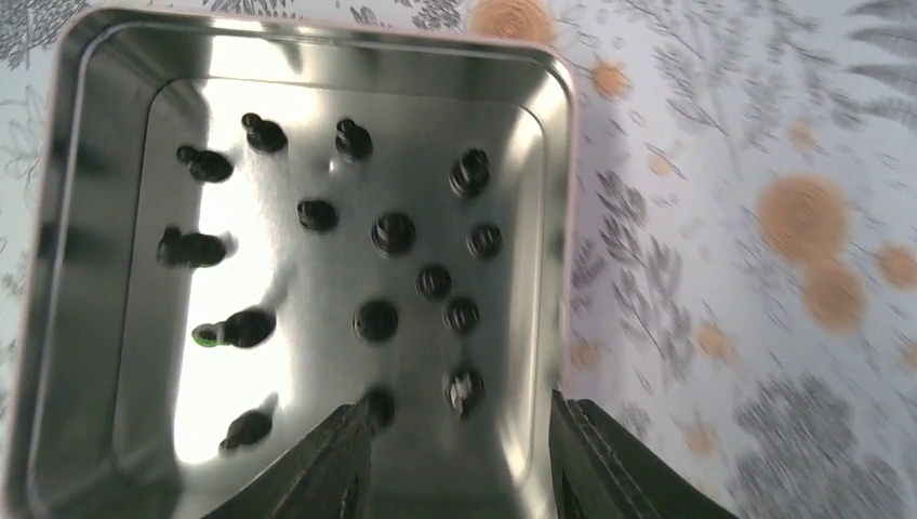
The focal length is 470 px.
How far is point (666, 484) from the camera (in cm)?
6.0
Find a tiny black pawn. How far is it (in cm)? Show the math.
Pixel: (265, 135)
Opposite edges: (243, 126), (285, 143)
Size in pixels = √((285 - 243)² + (143 - 126)²) = 45 px
Physical size ≈ 2.0 cm
Distance = focal length × physical size / size in pixels = 470 × 2.0 / 45 = 20.9 cm
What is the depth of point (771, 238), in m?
0.228
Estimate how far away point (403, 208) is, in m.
0.212
